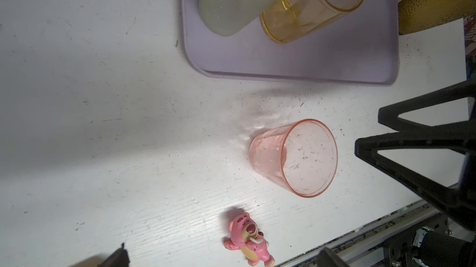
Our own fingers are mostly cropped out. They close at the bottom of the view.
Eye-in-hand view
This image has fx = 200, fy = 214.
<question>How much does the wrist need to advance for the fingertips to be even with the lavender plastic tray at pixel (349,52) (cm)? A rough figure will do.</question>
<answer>28 centimeters</answer>
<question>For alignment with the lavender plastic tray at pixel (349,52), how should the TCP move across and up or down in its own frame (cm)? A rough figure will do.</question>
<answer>21 centimeters to the right, 7 centimeters up</answer>
